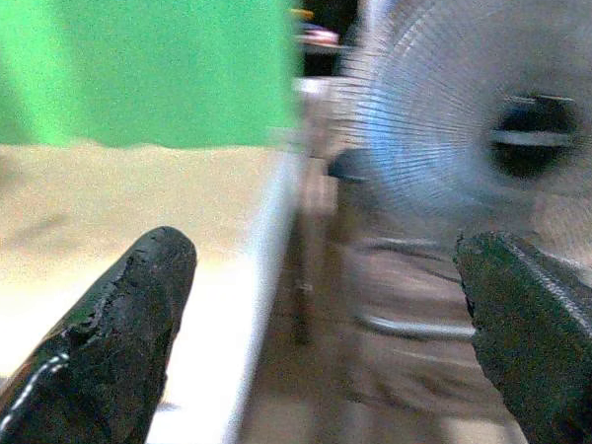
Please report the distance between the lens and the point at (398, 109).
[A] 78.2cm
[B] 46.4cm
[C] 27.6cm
B
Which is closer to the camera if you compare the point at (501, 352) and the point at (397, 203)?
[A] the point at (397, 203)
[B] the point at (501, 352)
B
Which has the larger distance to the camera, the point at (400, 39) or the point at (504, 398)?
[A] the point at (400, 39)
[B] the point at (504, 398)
A
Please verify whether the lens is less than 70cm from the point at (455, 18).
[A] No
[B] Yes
B
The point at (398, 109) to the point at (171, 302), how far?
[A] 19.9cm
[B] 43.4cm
B
